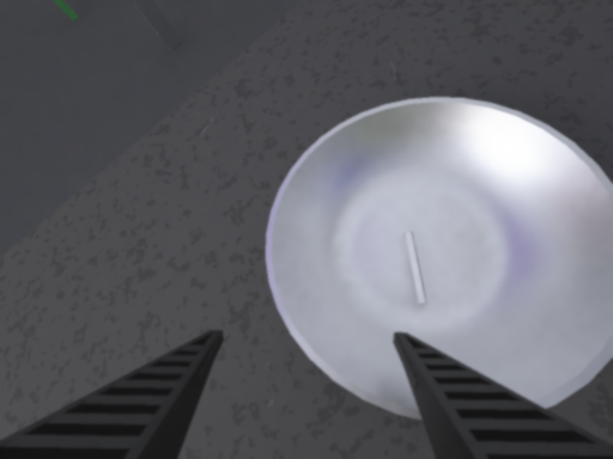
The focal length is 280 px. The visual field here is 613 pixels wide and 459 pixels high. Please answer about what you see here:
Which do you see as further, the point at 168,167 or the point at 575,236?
the point at 168,167

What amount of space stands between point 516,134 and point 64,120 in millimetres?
2279

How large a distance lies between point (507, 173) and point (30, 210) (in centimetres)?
202.6

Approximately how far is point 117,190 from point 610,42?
33.4 cm

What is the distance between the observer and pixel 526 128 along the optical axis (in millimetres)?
127

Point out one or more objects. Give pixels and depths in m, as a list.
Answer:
- bowl [477,245]: 0.137 m

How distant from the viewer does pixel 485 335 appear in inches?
4.69

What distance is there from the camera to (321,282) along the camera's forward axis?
14.4 cm

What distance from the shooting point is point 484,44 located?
181mm

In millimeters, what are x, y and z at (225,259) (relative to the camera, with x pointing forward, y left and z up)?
(175, 50, -19)

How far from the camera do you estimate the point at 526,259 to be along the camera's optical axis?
12.6 cm

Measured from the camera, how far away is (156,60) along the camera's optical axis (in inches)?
65.39

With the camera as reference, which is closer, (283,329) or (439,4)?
(283,329)

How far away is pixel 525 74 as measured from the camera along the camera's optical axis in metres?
0.166

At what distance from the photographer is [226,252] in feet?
0.580

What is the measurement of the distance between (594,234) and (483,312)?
0.051 metres

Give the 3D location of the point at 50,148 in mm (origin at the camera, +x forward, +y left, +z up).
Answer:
(1623, 1460, 462)

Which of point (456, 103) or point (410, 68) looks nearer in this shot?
point (456, 103)
